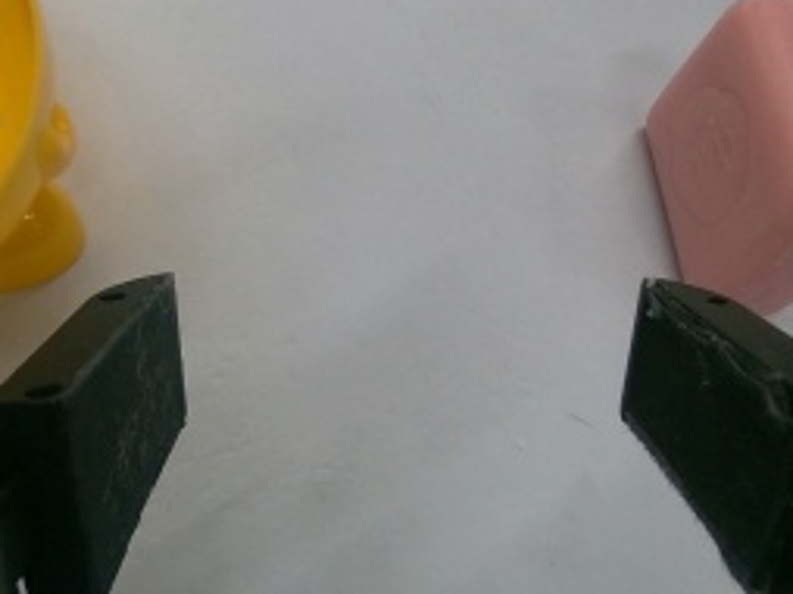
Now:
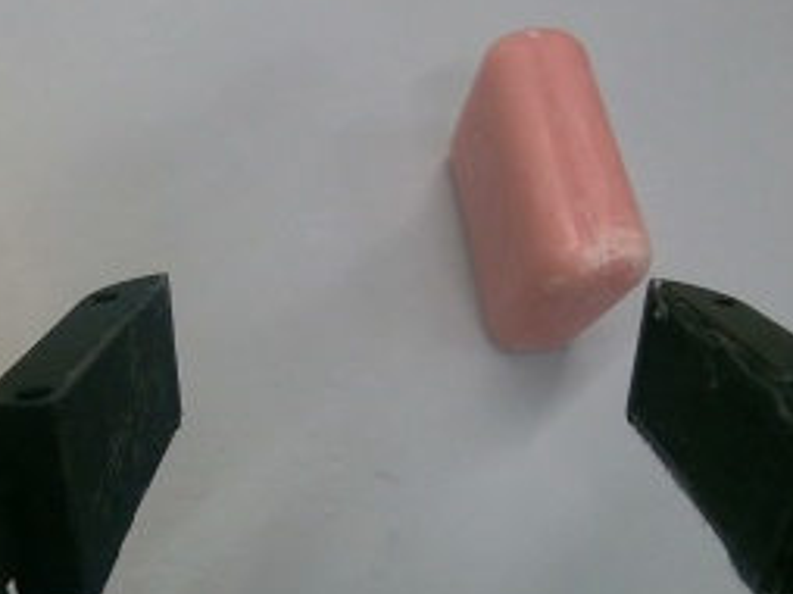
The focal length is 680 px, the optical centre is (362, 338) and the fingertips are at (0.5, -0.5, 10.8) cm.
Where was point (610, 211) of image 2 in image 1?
out of view
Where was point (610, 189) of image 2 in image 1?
out of view
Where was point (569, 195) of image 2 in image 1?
out of view
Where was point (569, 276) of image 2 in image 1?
out of view
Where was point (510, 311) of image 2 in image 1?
[732, 264]
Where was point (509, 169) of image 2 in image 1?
[753, 115]
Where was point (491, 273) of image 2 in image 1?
[706, 229]
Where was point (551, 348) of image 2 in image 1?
[772, 305]
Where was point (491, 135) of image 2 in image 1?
[729, 87]
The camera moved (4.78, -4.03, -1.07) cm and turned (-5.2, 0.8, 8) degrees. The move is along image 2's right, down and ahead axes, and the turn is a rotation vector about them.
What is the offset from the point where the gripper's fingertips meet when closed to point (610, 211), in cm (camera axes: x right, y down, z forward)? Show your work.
Match in image 1: out of view, so can't triangulate
Estimated depth: about 16.0 cm
Right of the camera = (x - centre x) * depth / focal length = (610 - 362) * 16.0 / 680 = 5.8 cm
Down from the camera = (y - centre y) * depth / focal length = (211 - 338) * 16.0 / 680 = -3.0 cm
Offset = (right, down, depth) - fingertips = (5.8, -3.0, 16.0) - (0.5, -0.5, 10.8) = (5.3, -2.5, 5.2) cm
If I closed now, would that point be between the fingertips? no
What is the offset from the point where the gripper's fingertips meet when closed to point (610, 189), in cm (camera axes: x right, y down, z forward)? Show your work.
Match in image 1: out of view, so can't triangulate
Estimated depth: about 16.3 cm
Right of the camera = (x - centre x) * depth / focal length = (610 - 362) * 16.3 / 680 = 5.9 cm
Down from the camera = (y - centre y) * depth / focal length = (189 - 338) * 16.3 / 680 = -3.6 cm
Offset = (right, down, depth) - fingertips = (5.9, -3.6, 16.3) - (0.5, -0.5, 10.8) = (5.4, -3.1, 5.5) cm
If I closed now, would that point be between the fingertips? no
